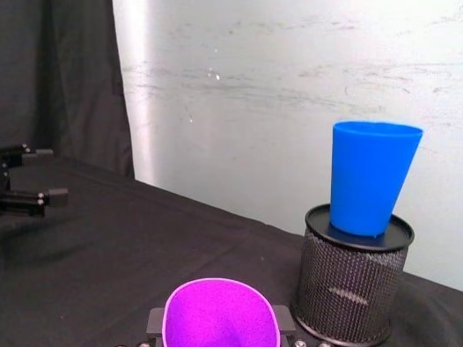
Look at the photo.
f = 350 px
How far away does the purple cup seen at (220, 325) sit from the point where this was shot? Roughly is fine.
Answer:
169 mm.
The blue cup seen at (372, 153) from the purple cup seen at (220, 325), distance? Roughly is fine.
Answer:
167 mm.
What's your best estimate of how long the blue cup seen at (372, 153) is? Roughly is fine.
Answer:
95 mm.
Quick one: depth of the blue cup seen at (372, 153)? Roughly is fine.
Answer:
244 mm.
